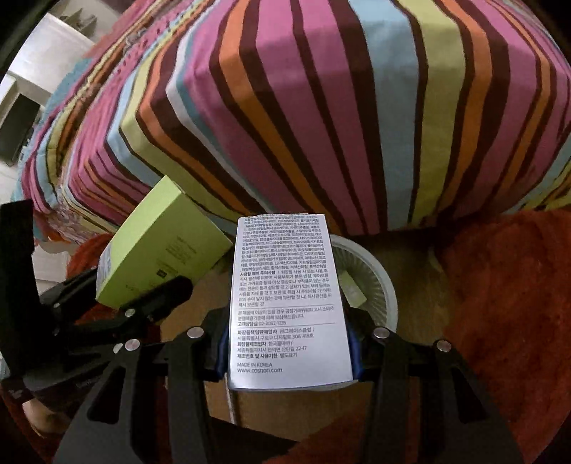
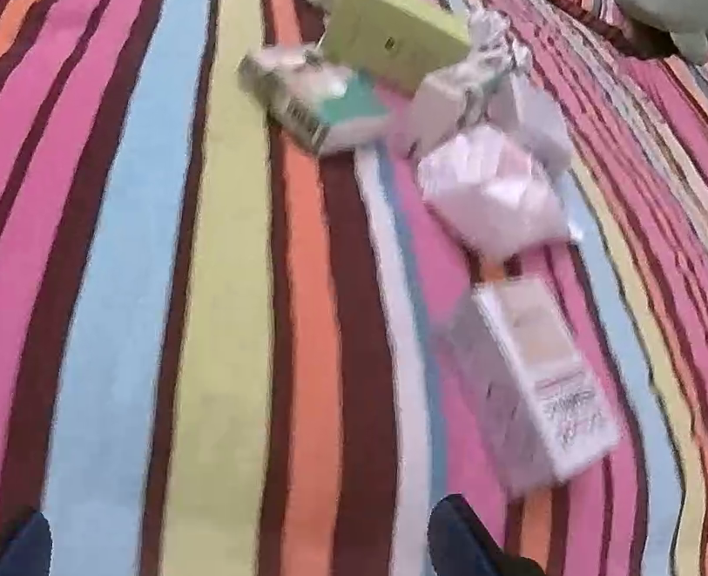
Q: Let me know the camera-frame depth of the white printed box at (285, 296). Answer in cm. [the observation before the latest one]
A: I'd estimate 9.3 centimetres.
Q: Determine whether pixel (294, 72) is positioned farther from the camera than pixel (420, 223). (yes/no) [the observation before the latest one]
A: No
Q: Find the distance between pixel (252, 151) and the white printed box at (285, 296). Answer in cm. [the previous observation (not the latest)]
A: They're about 13.0 centimetres apart.
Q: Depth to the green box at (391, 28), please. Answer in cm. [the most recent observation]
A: Estimated at 30.9 centimetres.
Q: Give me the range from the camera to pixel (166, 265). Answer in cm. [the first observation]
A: Roughly 11.9 centimetres.
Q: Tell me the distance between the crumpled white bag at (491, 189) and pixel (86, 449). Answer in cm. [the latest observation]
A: It comes to 19.6 centimetres.
